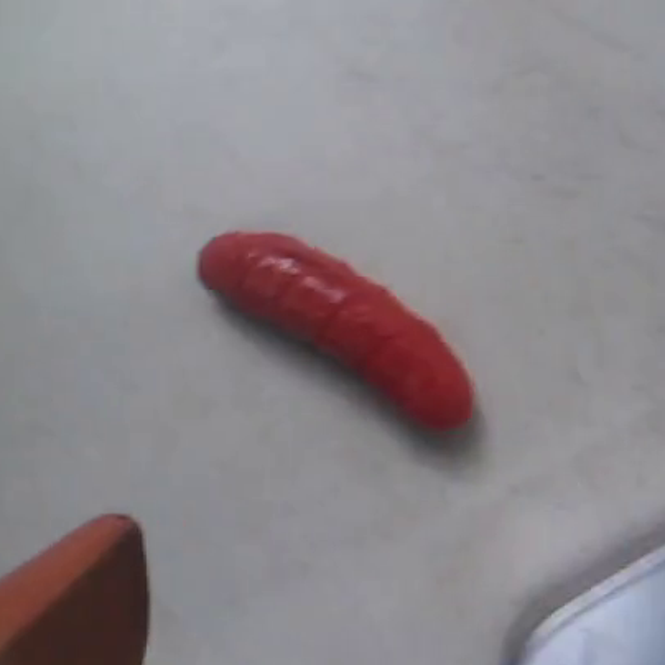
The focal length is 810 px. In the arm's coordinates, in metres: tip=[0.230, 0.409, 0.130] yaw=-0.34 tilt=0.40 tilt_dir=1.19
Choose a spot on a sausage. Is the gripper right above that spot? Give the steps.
Sausage: at (339, 326)
Going straight down, the gripper lands at: (424, 480)
Offset right in the picture ≈ -0.026 m
Offset up in the picture ≈ 0.047 m
Picture right, in the arm's axes = (cos(yaw), sin(yaw)) = (cos(-0.34), sin(-0.34)) = (0.943, -0.333)
Picture up, in the arm's axes = (-sin(yaw), cos(yaw)) = (0.333, 0.943)
Move = offset right * picture right + offset up * picture up = -0.026 * (0.943, -0.333) + 0.047 * (0.333, 0.943) = (-0.009, 0.053) m
Target = tip + move = (0.230, 0.409) + (-0.009, 0.053) = (0.221, 0.462) m
Distance to move = sqrt((-0.009)^2 + 0.053^2) = 0.054 m
Lined up (within 0.02 m)? 0.054 >= 0.02, so no
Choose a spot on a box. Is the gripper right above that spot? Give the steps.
Box: at (627, 590)
Going straight down, the gripper lands at: (424, 480)
Offset right in the picture ≈ 0.065 m
Offset up in the picture ≈ -0.032 m
Picture right, in the arm's axes = (cos(yaw), sin(yaw)) = (cos(-0.34), sin(-0.34)) = (0.943, -0.333)
Picture up, in the arm's axes = (-sin(yaw), cos(yaw)) = (0.333, 0.943)
Move = offset right * picture right + offset up * picture up = 0.065 * (0.943, -0.333) + (-0.032) * (0.333, 0.943) = (0.051, -0.052) m
Target = tip + move = (0.230, 0.409) + (0.051, -0.052) = (0.281, 0.357) m
Distance to move = sqrt(0.051^2 + (-0.052)^2) = 0.073 m
Lined up (within 0.02 m)? 0.073 >= 0.02, so no
